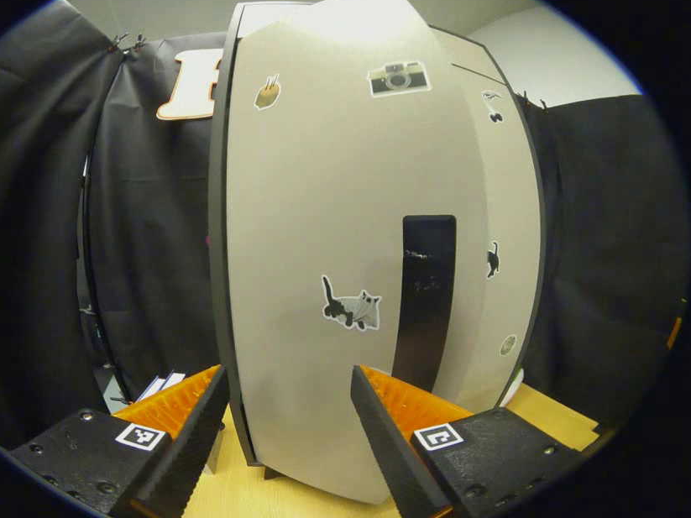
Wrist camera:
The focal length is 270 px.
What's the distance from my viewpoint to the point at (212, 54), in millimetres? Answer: 480 mm.
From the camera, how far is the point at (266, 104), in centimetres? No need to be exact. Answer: 24 cm.
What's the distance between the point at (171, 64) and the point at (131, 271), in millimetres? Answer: 702 mm.
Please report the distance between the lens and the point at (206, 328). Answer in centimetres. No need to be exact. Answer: 62 cm.
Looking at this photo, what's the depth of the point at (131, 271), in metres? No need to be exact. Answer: 0.52 m.
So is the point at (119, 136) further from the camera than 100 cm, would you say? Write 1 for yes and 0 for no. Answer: 0
